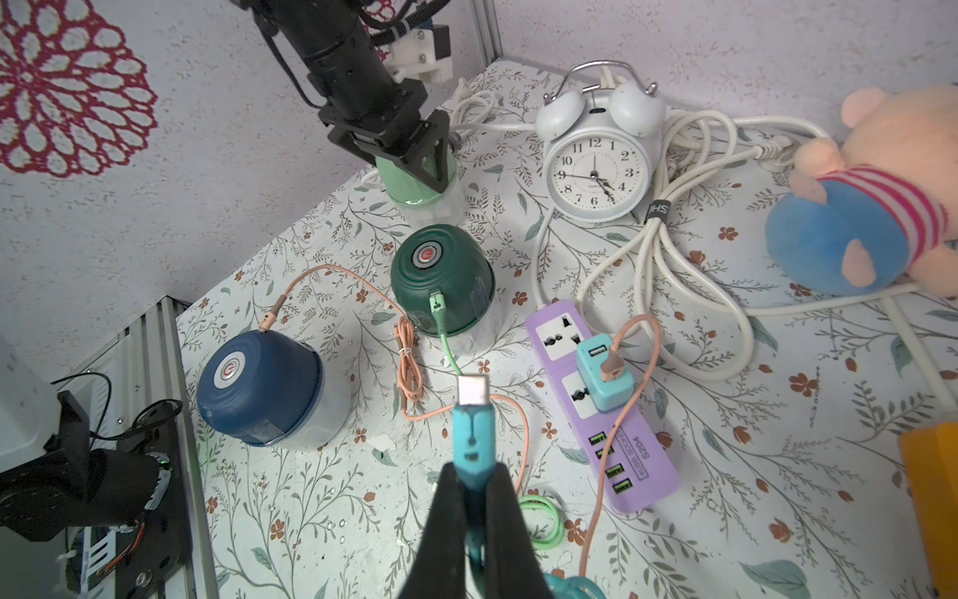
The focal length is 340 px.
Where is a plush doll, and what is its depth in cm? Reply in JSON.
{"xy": [863, 223], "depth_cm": 22.9}
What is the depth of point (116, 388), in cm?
48.3
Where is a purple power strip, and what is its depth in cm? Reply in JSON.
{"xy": [643, 477], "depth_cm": 22.9}
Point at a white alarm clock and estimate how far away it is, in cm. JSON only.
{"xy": [597, 126], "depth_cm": 29.5}
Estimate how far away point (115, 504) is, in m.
0.323
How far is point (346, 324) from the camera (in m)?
0.419
